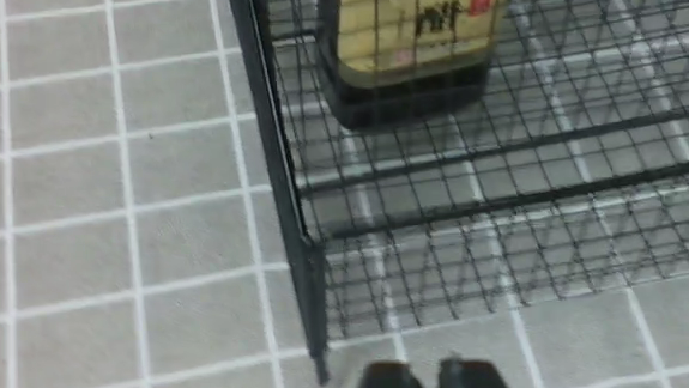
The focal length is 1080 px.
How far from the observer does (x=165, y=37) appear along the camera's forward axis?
0.507 m

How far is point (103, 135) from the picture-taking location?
475 millimetres

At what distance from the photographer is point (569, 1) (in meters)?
0.515

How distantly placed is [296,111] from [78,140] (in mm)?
94

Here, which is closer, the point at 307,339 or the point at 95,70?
the point at 307,339

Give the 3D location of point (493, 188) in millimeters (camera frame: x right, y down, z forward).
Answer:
(63, -2, 456)

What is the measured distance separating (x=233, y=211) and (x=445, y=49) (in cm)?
12.0

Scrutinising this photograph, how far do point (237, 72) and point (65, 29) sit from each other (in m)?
0.084

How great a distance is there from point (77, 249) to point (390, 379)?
0.353 meters

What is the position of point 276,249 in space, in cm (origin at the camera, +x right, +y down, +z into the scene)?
(-2.8, 2.3, 44.3)

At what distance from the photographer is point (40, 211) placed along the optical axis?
1.489 feet

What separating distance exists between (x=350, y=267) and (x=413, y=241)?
29mm

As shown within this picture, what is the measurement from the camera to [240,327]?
1.391 ft

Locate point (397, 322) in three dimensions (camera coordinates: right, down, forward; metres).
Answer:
(0.021, 0.050, 0.424)

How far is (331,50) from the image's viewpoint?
0.383 metres

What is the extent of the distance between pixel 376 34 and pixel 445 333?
123 mm

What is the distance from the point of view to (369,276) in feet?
1.427

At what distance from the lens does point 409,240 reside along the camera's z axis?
0.445 metres

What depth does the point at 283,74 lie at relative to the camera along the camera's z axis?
0.494m

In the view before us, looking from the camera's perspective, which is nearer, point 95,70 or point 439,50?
point 439,50
